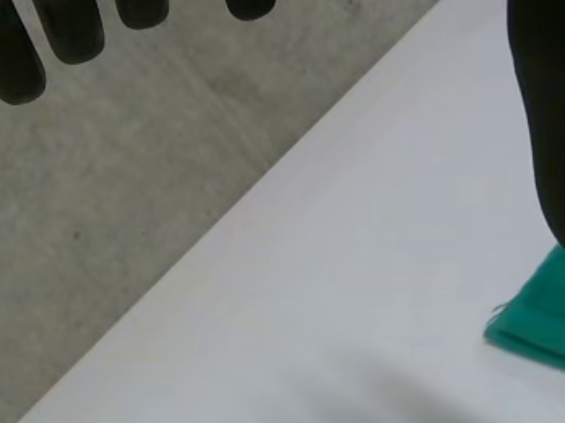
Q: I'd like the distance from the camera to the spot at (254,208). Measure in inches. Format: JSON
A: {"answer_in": 26.5}
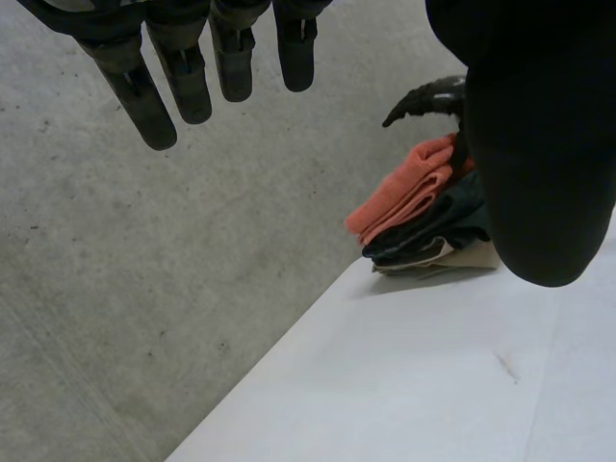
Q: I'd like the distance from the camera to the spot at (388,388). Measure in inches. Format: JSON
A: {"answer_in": 17.6}
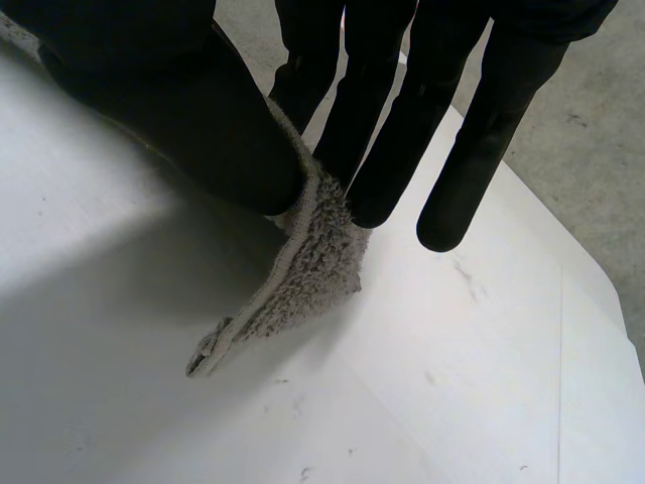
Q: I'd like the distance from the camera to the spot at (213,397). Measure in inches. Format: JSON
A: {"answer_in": 5.6}
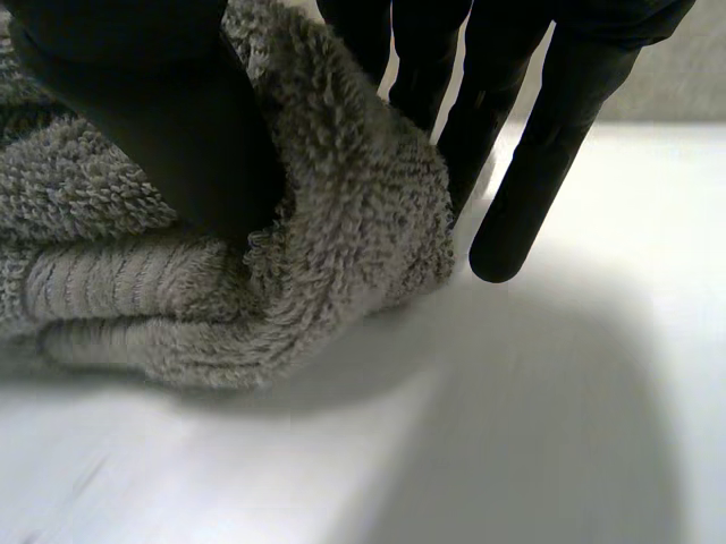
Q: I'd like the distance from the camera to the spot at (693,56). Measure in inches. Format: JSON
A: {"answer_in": 20.2}
